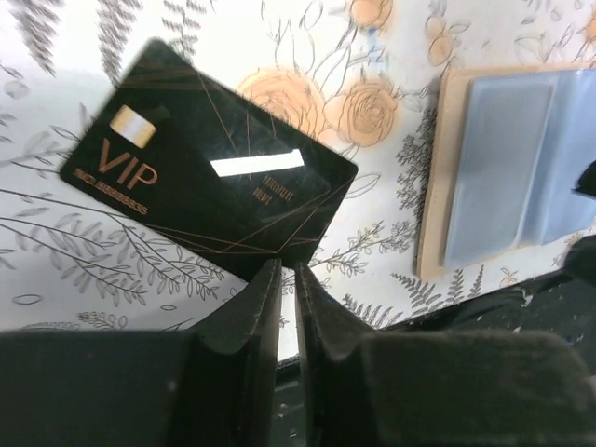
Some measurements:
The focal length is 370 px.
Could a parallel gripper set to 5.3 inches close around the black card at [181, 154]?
yes
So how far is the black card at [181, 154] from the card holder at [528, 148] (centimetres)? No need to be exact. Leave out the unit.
17
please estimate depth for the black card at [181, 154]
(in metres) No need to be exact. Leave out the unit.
0.13
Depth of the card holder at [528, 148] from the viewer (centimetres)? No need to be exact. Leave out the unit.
19
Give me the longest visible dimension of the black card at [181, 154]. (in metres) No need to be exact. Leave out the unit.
0.10
